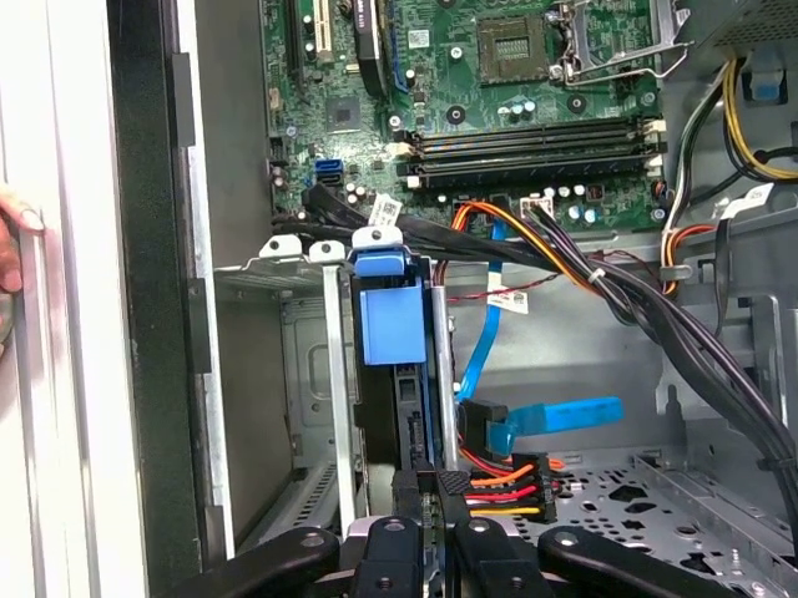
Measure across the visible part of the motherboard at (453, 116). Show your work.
True size ~ 24.2 cm
Edge pixels: (268, 116), (660, 116)
Apparent size = 660 - 268 = 392 px
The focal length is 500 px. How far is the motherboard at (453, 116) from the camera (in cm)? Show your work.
Distance from the camera = focal length * true size / apparent size = 500 * 24.2 / 392 = 30.9 cm
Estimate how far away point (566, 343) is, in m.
0.322
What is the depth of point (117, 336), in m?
0.343
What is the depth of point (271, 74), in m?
0.315
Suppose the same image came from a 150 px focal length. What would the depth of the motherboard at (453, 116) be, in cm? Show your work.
Distance from the camera = focal length * true size / apparent size = 150 * 24.2 / 392 = 9.3 cm
